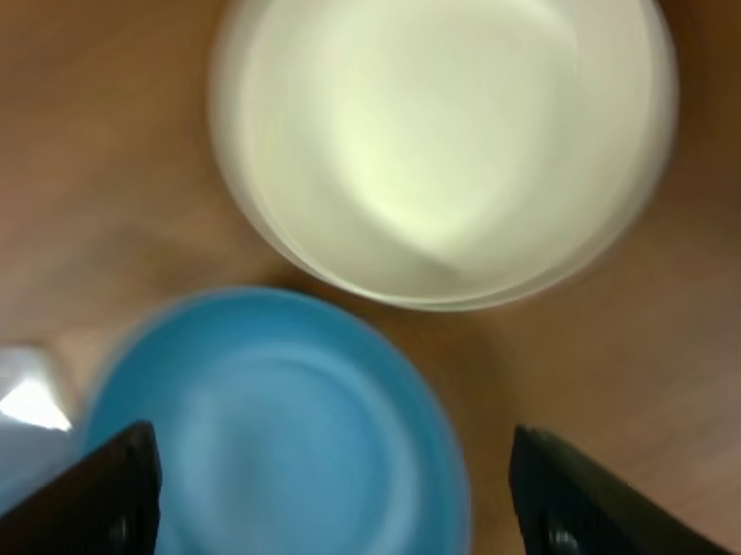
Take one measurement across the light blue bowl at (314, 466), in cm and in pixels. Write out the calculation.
True size ≈ 19.1 cm
Edge pixels: (89, 421), (447, 421)
Size in the image = 447 − 89 = 358 px
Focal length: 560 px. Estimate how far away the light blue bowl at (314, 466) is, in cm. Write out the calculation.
Depth = focal length × true size / size in the image = 560 × 19.1 / 358 = 29.9 cm
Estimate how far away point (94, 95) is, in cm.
35.0
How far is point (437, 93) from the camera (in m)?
0.30
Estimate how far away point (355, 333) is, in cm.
29.4
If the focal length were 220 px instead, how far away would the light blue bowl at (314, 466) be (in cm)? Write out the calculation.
Depth = focal length × true size / size in the image = 220 × 19.1 / 358 = 11.7 cm
